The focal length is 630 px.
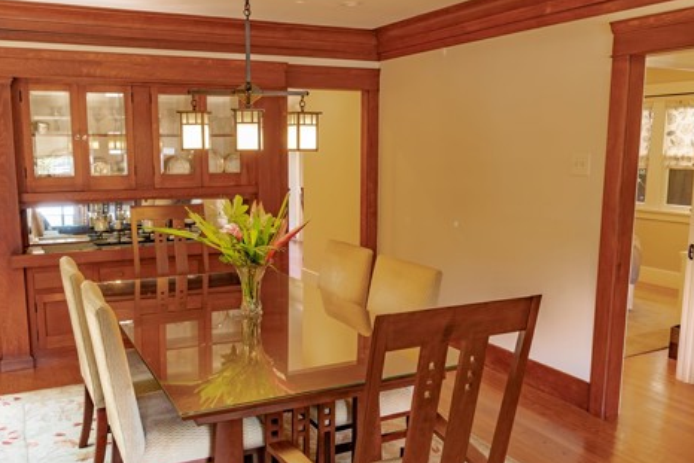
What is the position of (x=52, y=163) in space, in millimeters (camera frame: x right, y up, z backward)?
(-2074, 484, -4311)

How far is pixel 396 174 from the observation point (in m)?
5.23

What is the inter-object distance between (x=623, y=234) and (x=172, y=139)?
122 inches

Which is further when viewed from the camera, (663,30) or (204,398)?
(663,30)

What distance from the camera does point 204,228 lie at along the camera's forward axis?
273 centimetres

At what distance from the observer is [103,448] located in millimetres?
2703

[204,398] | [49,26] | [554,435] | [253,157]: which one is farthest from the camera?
[253,157]

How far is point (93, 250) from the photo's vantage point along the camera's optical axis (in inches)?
171

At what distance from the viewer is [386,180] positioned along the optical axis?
5.36 metres

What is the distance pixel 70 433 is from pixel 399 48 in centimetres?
363

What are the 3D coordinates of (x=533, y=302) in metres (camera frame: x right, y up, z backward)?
(0.47, -0.18, -1.63)

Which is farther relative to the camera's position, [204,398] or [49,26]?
[49,26]

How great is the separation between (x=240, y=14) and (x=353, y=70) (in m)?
1.17

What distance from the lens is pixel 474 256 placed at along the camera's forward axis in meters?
4.47

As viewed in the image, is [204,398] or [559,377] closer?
[204,398]

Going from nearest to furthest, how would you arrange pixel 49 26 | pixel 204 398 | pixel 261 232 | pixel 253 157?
1. pixel 204 398
2. pixel 261 232
3. pixel 49 26
4. pixel 253 157

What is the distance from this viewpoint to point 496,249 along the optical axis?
14.1ft

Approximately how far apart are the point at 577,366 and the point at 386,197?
7.16 feet

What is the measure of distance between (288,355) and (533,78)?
2505mm

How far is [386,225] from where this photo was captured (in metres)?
5.41

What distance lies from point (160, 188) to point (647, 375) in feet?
11.9

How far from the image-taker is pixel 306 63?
507 centimetres

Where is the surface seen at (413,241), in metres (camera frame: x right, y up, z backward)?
(0.52, -0.09, -5.09)
